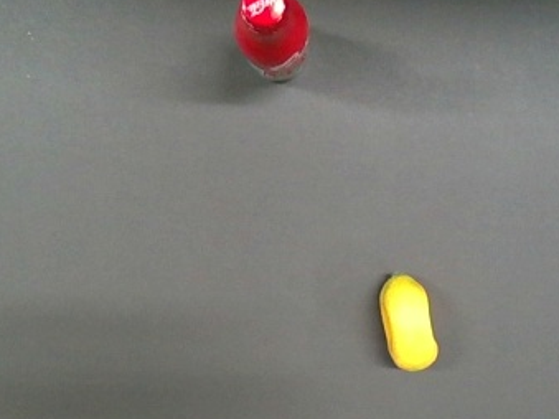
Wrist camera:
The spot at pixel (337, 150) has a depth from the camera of 0.56 m.
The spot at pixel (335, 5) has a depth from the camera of 0.55 m.
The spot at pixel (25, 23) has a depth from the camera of 0.57 m.
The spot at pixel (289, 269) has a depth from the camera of 0.57 m.
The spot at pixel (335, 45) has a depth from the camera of 0.56 m.
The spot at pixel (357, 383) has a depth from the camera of 0.58 m.
